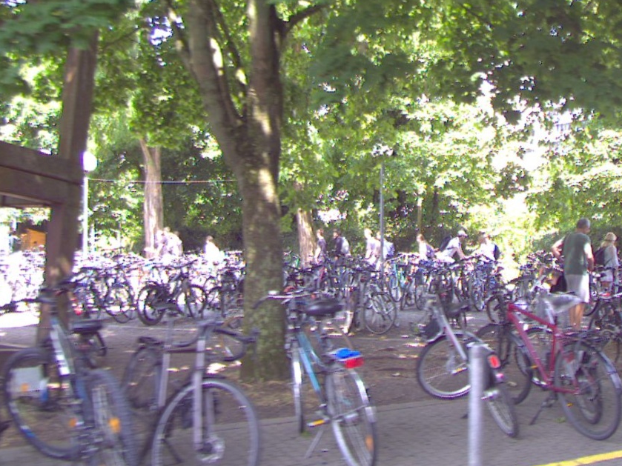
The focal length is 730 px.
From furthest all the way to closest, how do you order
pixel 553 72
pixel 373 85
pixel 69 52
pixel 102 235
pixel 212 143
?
pixel 102 235 > pixel 212 143 > pixel 553 72 > pixel 373 85 > pixel 69 52

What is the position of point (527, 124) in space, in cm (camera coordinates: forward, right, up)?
(1493, 449, 217)

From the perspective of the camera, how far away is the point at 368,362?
8.73m

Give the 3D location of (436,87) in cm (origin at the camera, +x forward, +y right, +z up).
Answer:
(809, 140, 156)

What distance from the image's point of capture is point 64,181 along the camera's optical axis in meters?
8.88

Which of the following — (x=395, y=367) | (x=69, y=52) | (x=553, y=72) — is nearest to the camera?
(x=69, y=52)

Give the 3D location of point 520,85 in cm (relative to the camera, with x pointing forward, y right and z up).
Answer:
(803, 234, 158)

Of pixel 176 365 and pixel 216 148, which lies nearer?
pixel 216 148

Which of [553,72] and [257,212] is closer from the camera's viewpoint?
[553,72]

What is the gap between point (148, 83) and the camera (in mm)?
11578

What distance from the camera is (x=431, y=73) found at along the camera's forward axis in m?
8.09

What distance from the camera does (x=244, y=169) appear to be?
24.2 feet

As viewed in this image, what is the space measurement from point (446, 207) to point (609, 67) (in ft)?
94.1

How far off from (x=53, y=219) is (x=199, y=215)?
26.4 m

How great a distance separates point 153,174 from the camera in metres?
28.4

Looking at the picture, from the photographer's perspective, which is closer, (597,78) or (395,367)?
(597,78)

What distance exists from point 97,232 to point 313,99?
3974cm

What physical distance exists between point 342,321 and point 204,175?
1985 centimetres

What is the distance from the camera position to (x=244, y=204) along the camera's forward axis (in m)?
7.41

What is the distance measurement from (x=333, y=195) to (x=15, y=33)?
3627 centimetres

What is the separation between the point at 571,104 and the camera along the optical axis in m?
5.47

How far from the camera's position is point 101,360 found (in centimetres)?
913

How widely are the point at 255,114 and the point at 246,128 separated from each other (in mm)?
167
